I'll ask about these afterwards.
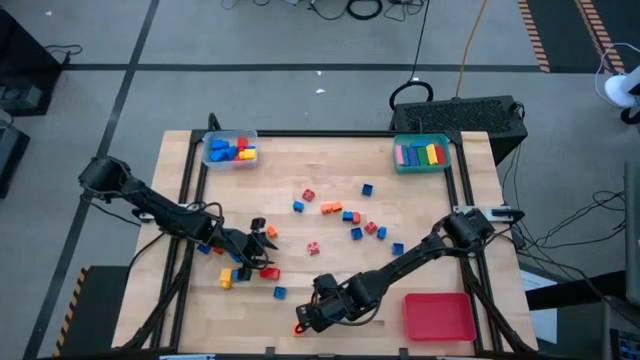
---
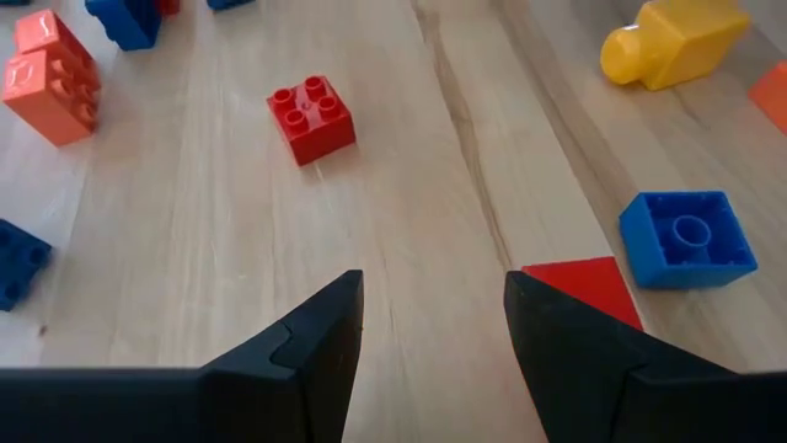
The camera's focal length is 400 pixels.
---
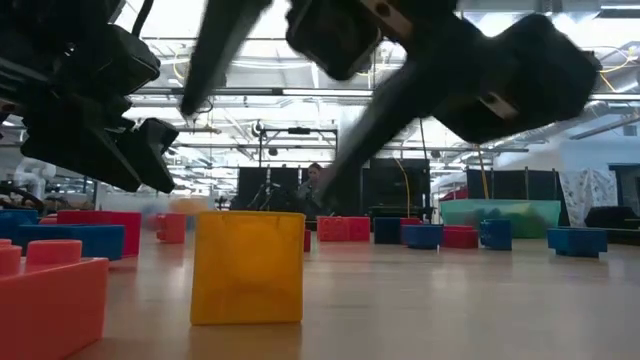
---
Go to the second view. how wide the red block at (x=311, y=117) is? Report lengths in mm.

roughly 31 millimeters

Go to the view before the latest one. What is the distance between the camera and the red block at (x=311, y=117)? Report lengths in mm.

Maybe 184 millimeters.

